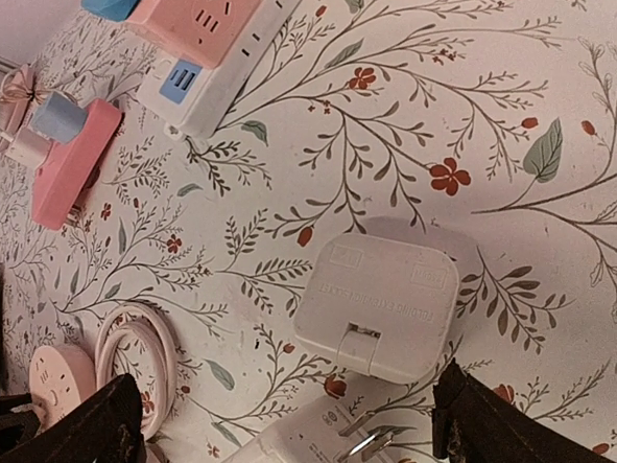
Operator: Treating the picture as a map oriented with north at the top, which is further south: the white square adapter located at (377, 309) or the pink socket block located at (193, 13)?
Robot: The white square adapter.
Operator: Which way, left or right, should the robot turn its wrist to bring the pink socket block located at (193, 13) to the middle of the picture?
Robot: Left.
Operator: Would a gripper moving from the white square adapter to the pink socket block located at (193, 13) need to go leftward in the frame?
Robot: Yes.
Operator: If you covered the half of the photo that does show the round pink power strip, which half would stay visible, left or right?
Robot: Right.
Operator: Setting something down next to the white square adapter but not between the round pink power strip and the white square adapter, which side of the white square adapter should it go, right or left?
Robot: Right.
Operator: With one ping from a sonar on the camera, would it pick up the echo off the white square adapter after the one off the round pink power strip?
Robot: No.
